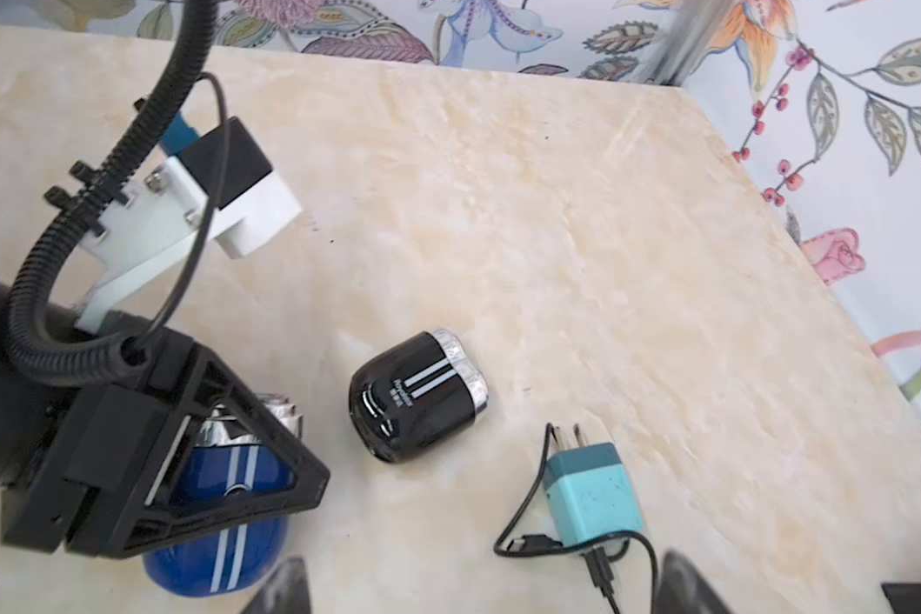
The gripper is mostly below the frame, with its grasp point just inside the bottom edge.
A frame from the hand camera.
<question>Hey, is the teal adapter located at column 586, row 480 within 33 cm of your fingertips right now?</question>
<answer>Yep.</answer>
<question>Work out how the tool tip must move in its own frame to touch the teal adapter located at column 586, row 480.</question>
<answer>5.4 cm to the right; 14.7 cm down; 17.0 cm forward.</answer>
